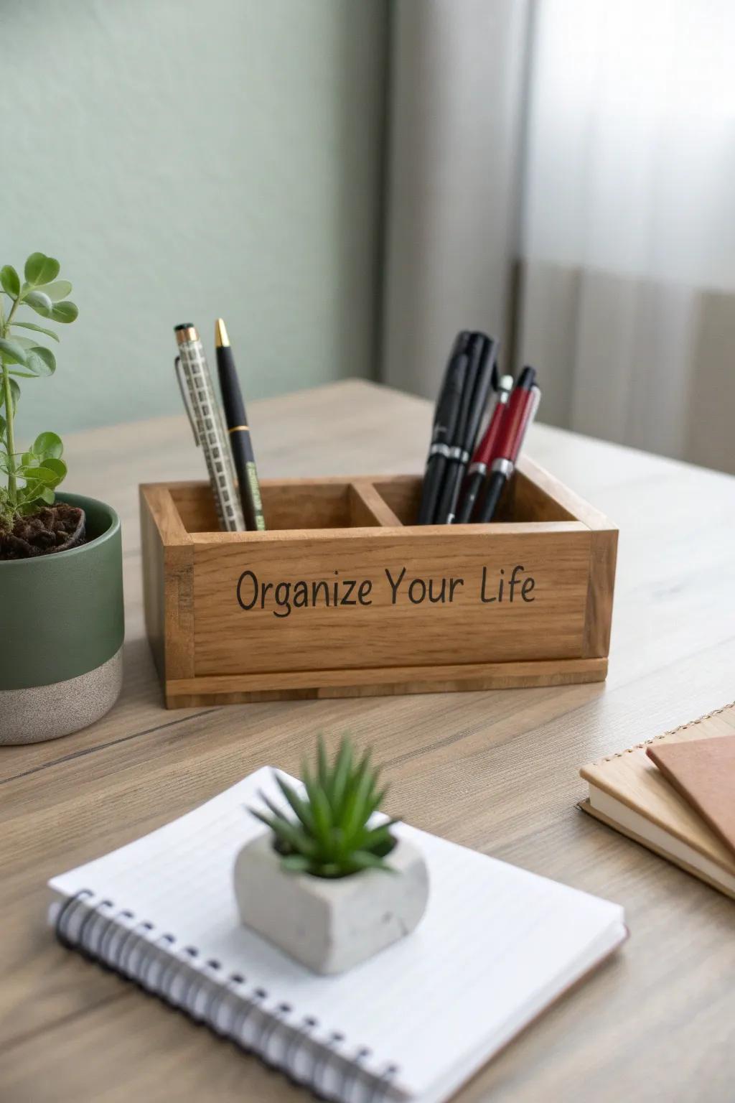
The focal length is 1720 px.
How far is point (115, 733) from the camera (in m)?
0.719
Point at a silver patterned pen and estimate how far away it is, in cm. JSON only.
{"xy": [207, 425], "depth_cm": 77.1}
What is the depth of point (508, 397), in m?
0.820
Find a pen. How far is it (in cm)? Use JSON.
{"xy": [237, 430], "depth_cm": 78.8}
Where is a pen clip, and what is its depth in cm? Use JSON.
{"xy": [186, 399], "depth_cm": 77.6}
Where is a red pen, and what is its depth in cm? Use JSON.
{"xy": [510, 439], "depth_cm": 81.2}
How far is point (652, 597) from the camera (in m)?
0.871
